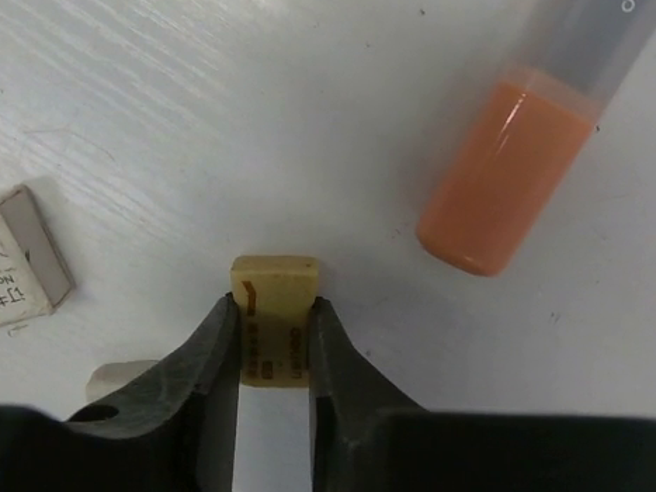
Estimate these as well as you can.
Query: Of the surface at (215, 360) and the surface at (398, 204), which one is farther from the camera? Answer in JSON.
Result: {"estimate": "surface at (398, 204)"}
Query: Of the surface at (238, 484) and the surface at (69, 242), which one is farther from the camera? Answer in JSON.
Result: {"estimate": "surface at (238, 484)"}
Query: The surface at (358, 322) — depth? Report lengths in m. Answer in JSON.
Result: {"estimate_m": 0.152}
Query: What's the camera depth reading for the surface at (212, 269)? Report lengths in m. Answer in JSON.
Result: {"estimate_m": 0.145}
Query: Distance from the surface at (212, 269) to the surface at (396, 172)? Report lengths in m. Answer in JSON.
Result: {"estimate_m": 0.054}
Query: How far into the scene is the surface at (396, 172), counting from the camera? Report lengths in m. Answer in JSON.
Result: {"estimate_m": 0.137}
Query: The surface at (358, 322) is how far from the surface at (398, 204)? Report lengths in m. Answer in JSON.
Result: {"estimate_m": 0.035}
